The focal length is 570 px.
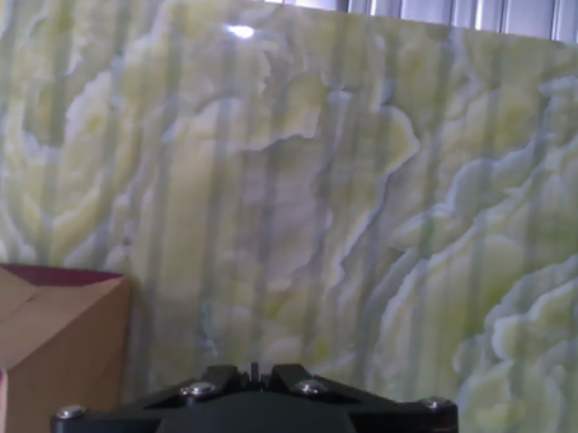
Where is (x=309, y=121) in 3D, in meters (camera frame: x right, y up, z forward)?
(0.015, 0.070, 0.420)

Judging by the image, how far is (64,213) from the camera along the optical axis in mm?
406

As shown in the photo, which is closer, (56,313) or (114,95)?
(56,313)

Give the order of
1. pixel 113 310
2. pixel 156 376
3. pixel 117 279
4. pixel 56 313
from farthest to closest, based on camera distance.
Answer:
1. pixel 156 376
2. pixel 117 279
3. pixel 113 310
4. pixel 56 313

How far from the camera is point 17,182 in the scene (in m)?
0.40

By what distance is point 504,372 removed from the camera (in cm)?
43.9

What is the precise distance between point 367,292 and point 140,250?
169mm

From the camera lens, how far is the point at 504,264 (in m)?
0.44

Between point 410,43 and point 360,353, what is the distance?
0.23m

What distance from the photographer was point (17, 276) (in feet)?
1.17

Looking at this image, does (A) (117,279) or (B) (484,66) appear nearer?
(A) (117,279)

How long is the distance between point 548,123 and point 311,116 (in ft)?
0.58

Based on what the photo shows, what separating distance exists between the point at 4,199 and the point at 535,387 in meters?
0.41

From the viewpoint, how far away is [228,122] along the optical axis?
416mm

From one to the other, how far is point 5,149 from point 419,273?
313 millimetres

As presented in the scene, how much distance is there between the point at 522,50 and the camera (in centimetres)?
43.4

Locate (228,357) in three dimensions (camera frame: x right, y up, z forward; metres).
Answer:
(-0.045, -0.103, 0.418)

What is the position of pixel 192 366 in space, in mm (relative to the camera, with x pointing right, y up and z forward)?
(-70, -109, 416)

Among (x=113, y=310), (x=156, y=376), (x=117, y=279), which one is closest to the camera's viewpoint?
(x=113, y=310)

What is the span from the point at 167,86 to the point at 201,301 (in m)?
0.16

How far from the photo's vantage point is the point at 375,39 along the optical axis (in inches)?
16.71

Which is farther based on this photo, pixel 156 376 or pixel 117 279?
pixel 156 376

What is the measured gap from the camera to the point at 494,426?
1.442ft
